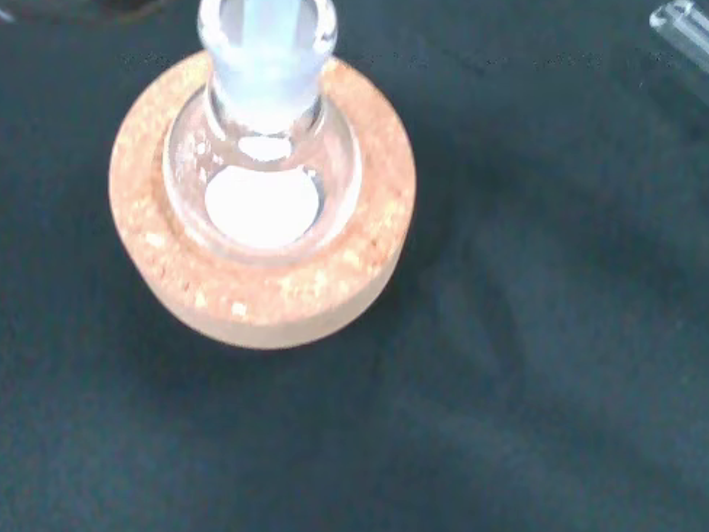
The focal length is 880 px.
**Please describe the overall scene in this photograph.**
A clear glass vessel with a narrow neck rests in a round cork ring on a dark, slightly wrinkled cloth. Bright white light or material appears at the base of the vessel. Part of another clear glass object is visible at the upper right, and a further object is cut off at the upper left edge.

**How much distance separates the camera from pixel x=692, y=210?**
about 271 mm

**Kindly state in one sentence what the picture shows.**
The picture shows a clear glass vessel seated in a cork ring on a dark cloth, viewed from above.

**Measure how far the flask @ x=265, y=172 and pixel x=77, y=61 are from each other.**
about 89 mm

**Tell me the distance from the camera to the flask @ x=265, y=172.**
about 214 mm

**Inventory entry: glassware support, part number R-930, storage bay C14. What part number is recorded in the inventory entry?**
The recorded part number is R-930.

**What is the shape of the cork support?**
The cork support is ring-shaped.

